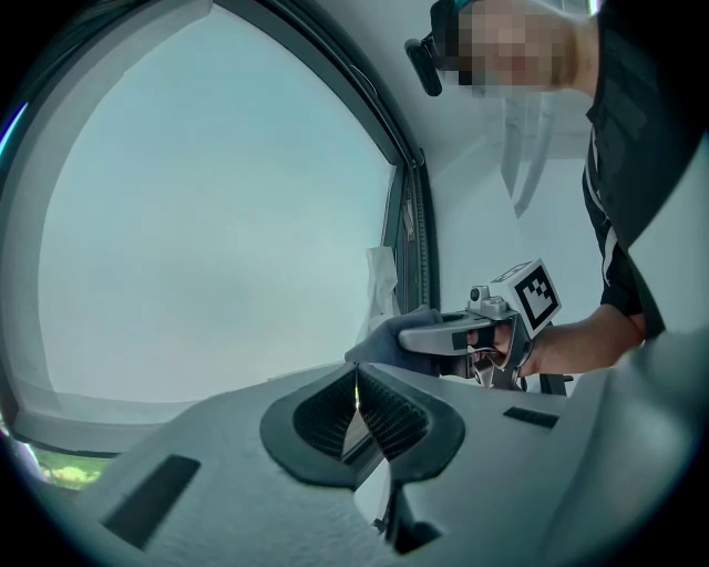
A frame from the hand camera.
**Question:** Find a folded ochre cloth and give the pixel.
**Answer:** I can't tell, because I don't see any folded ochre cloth.

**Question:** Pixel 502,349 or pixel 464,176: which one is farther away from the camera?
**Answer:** Pixel 464,176, I'd say.

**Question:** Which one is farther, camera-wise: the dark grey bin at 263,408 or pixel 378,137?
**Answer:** I can't find the dark grey bin in this picture.

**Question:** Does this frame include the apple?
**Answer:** no

